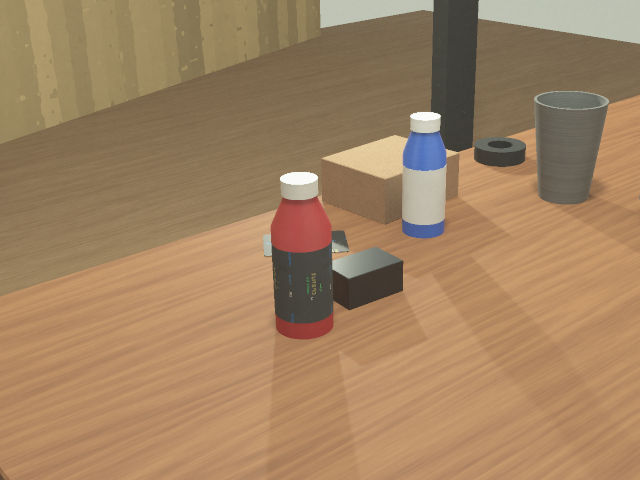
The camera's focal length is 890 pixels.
The real-world width of the cup located at <567, 143> is close to 6.6 cm.
For the bottle located at <424, 178>, the width is 4.3 cm.
Lengthwise, the cup located at <567, 143> comes in at around 13.0 cm.
The real-world length of the bottle located at <424, 178> comes to approximately 12.8 cm.
